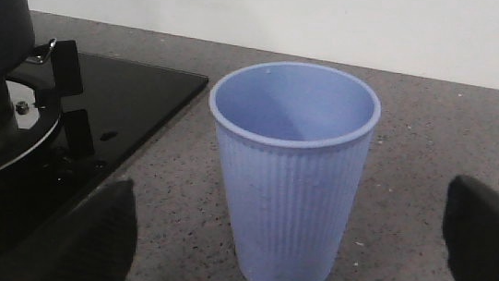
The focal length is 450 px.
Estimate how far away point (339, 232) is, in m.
0.233
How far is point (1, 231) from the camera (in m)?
0.263
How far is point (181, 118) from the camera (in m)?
0.397
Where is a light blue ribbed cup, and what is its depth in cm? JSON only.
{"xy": [296, 122], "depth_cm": 26.1}
